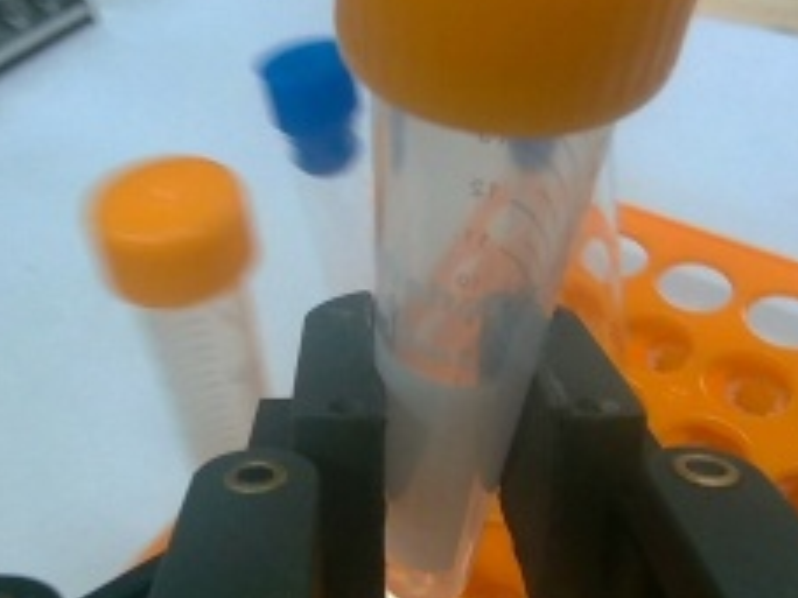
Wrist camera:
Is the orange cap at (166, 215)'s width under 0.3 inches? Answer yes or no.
no

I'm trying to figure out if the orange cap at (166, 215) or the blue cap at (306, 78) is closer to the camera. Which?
the orange cap

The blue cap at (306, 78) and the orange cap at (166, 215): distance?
about 41 millimetres

